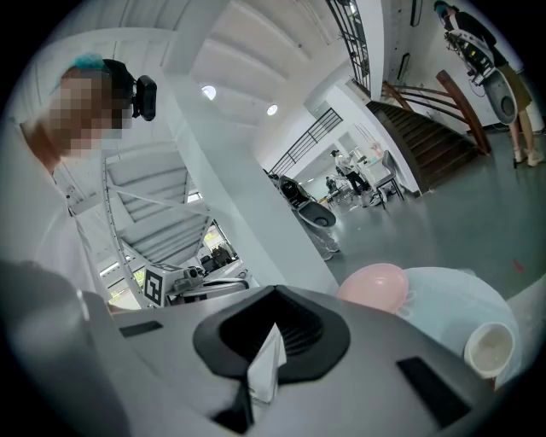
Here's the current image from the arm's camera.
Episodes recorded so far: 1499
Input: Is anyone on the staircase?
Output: No, nobody is on it
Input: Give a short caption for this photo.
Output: Fisheye view of a busy indoor workspace
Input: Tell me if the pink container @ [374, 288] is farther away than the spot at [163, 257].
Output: no
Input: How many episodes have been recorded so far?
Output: So far, 1499 episodes have been recorded.
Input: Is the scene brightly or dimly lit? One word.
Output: Brightly
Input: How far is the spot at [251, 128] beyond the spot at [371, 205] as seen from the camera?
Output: 2.9 m
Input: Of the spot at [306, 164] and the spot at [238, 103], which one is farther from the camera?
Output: the spot at [306, 164]
